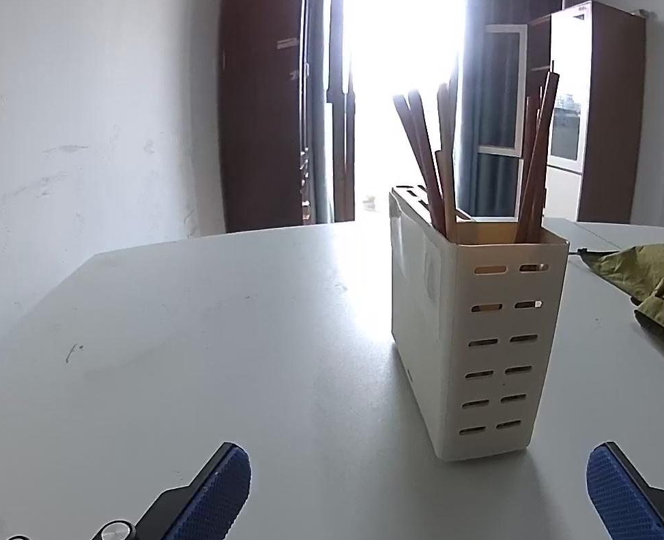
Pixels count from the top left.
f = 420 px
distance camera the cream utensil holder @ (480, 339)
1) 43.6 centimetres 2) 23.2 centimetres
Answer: 2)
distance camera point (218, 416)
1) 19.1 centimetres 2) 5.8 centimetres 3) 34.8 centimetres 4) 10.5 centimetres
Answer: 3)
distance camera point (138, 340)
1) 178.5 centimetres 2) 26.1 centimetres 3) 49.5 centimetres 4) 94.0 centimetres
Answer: 3)
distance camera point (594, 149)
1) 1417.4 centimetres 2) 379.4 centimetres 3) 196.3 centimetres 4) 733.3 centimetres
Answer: 3)
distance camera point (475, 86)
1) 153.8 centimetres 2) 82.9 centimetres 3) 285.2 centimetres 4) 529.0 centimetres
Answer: 3)
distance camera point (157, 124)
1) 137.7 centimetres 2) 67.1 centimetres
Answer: 1)
